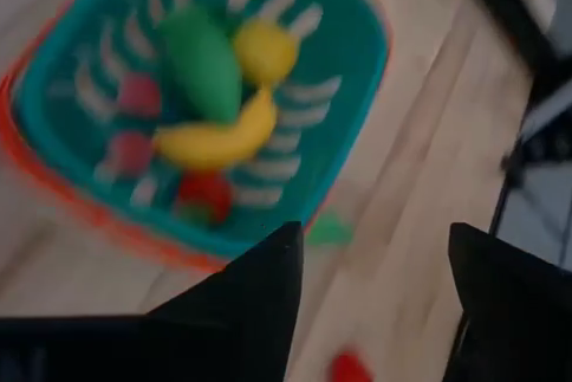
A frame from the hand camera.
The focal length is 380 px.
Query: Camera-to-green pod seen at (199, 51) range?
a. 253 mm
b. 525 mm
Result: a
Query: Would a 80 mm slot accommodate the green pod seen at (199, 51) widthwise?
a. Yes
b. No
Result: a
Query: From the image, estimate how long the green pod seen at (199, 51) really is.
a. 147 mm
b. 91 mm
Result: b
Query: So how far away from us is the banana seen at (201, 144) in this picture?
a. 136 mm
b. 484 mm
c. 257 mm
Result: c
